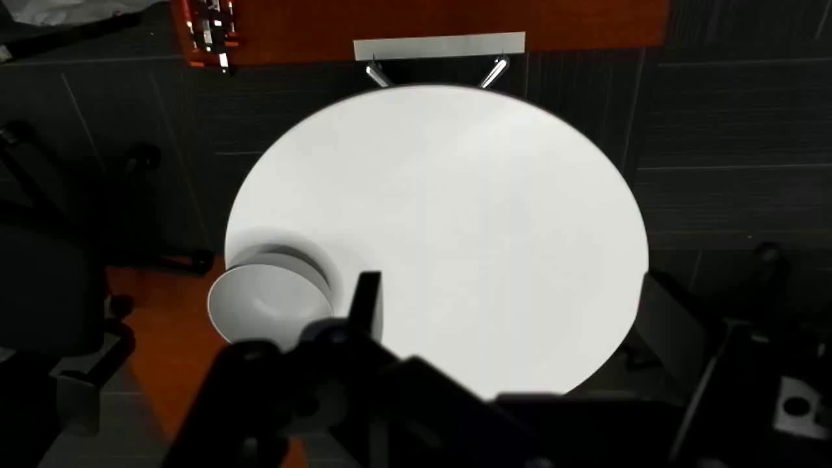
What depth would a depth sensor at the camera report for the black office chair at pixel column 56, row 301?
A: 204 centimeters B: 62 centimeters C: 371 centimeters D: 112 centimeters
D
